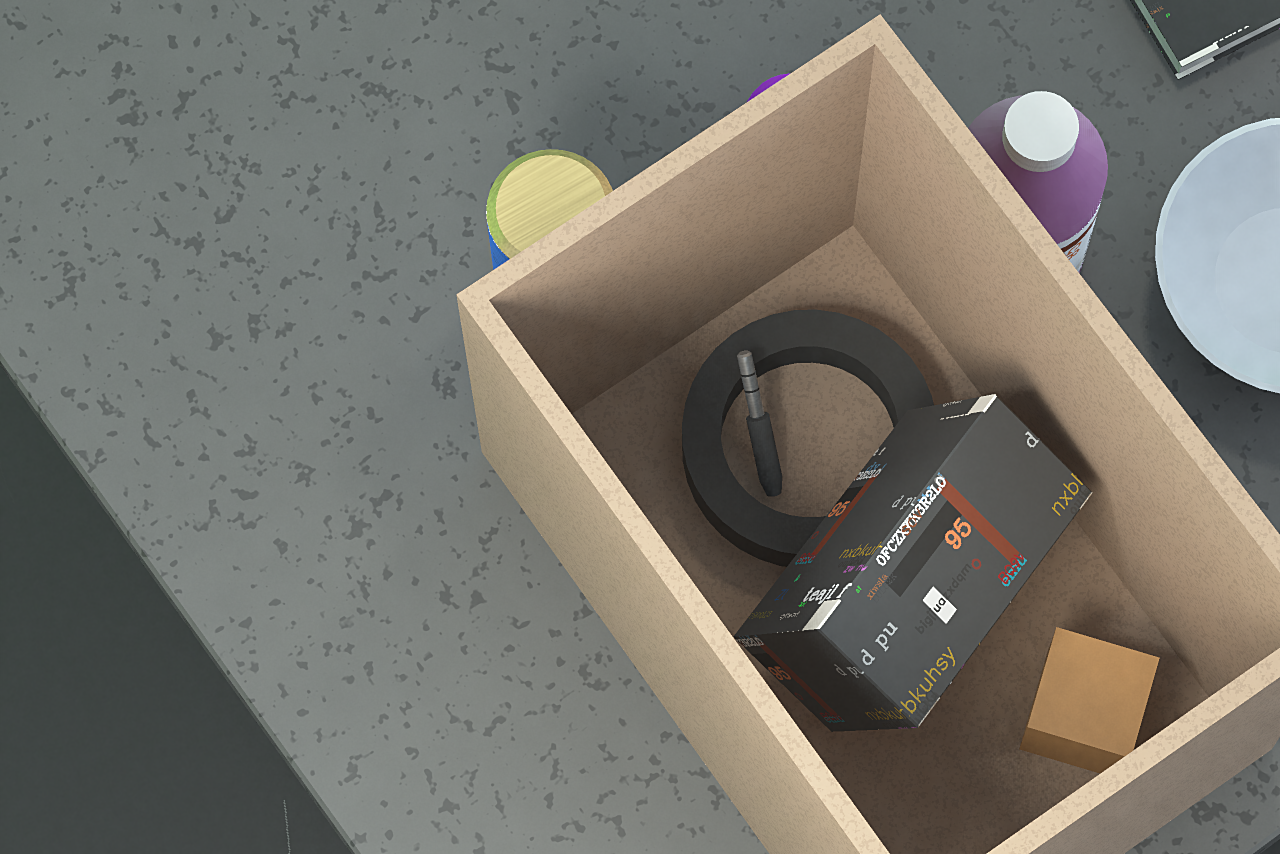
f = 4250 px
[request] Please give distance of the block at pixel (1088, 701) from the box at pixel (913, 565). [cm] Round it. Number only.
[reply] 12
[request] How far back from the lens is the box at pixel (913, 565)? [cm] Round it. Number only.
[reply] 169
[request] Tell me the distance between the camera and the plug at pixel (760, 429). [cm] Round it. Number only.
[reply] 181
